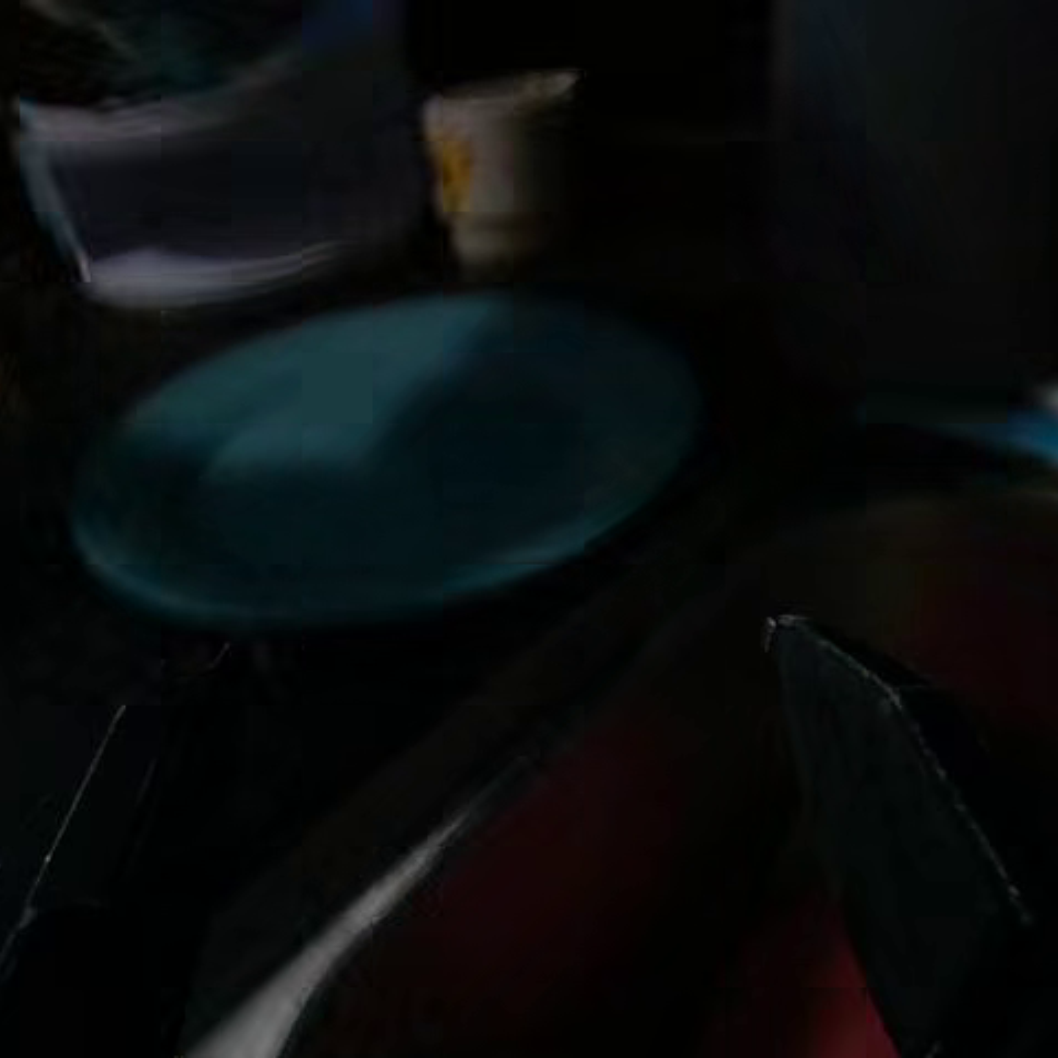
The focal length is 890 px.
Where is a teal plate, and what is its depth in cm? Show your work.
Location: (395, 461)
Edges: (72, 525), (699, 400)
Apparent size = √((699 - 72)² + (525 - 400)²) = 639 px
Actual size ≈ 20.9 cm
Depth = focal length × actual size / apparent size = 890 × 20.9 / 639 = 29.1 cm
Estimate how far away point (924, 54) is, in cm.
25.7
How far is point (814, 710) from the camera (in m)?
0.099
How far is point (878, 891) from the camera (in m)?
0.084
